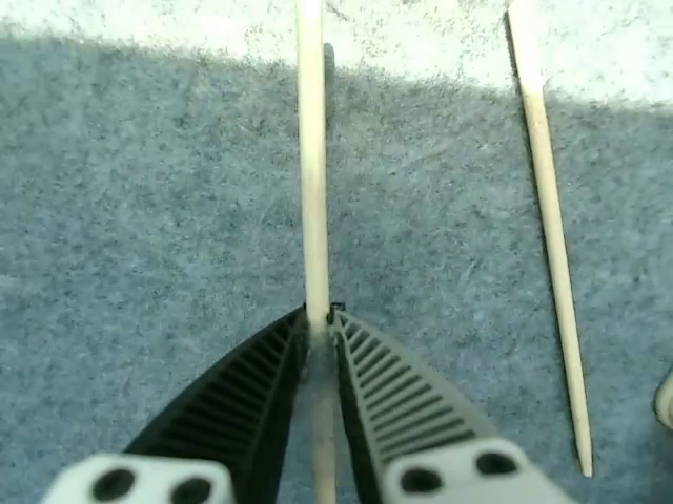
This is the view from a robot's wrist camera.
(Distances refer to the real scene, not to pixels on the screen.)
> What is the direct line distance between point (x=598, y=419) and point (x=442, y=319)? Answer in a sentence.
The distance separating point (x=598, y=419) and point (x=442, y=319) is roughly 84 millimetres.
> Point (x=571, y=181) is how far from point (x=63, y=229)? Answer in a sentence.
The vector from point (x=63, y=229) to point (x=571, y=181) has a length of 177 millimetres.
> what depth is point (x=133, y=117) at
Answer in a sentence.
In camera coordinates, point (x=133, y=117) has a depth of 154 millimetres.
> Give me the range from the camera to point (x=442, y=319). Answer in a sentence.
Point (x=442, y=319) lies at roughly 181 millimetres from the camera.
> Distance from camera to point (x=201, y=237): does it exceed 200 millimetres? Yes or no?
no
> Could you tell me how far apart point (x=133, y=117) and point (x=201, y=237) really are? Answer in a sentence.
The Euclidean distance from point (x=133, y=117) to point (x=201, y=237) measures 45 millimetres.
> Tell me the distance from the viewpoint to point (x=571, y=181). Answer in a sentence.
Looking through the camera, point (x=571, y=181) is about 158 millimetres away.
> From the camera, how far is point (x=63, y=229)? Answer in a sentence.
Seen from the camera, point (x=63, y=229) lies at a depth of 171 millimetres.
